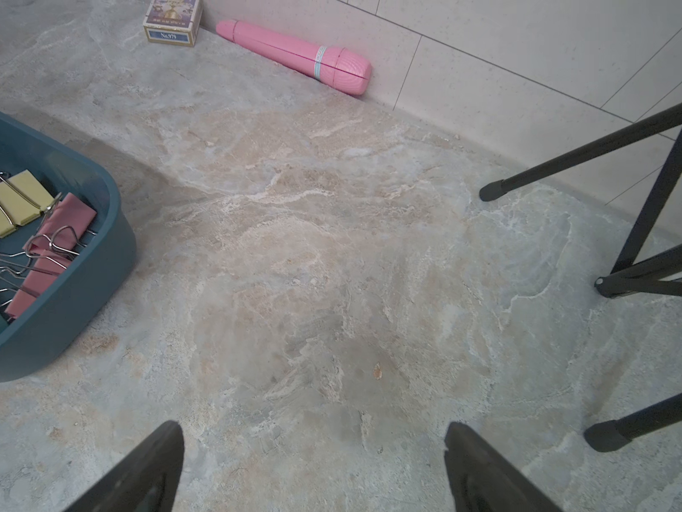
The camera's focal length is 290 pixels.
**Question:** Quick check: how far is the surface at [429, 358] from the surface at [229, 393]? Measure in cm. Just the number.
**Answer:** 17.1

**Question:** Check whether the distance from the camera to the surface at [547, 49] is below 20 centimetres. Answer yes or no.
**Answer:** No

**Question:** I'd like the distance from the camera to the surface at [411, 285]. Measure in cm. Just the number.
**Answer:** 28.8

